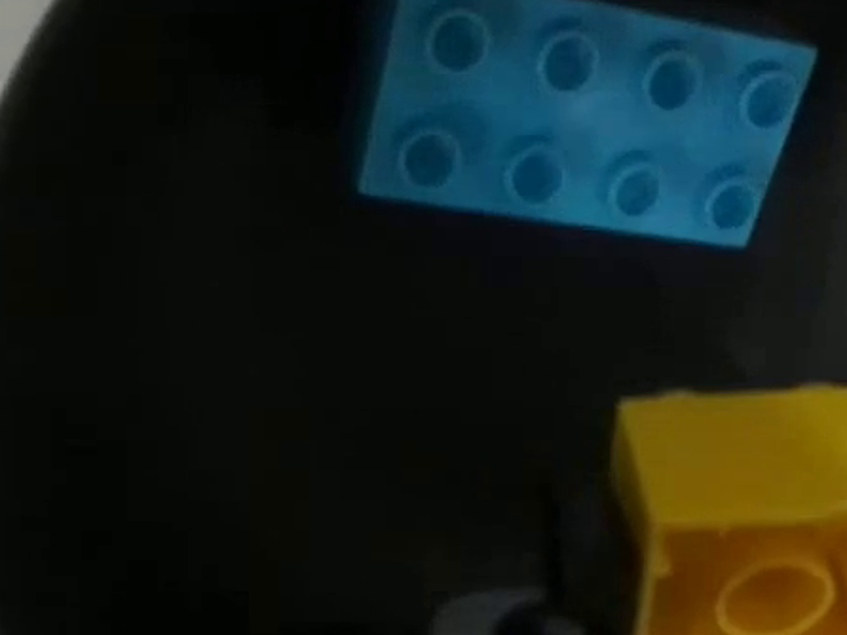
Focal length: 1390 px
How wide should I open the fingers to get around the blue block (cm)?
Approximately 3.2 centimetres.

